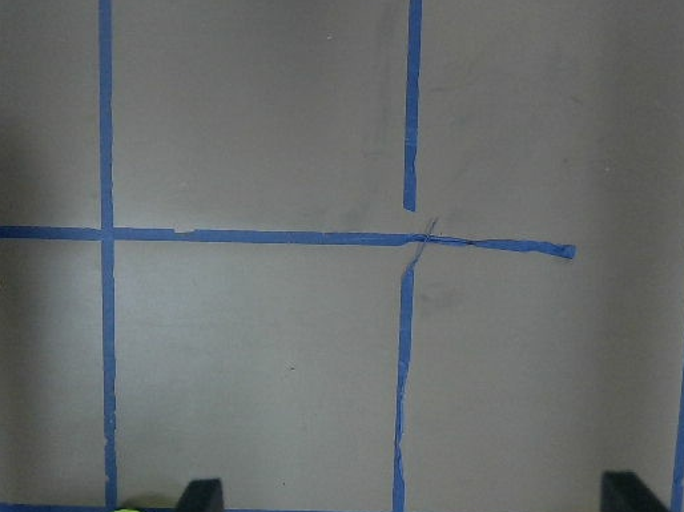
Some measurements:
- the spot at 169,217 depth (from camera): 50 cm
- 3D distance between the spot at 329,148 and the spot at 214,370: 21 cm
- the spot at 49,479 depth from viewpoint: 53 cm
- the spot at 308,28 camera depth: 49 cm
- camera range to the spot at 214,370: 51 cm
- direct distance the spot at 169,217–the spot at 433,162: 22 cm
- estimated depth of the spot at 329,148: 50 cm
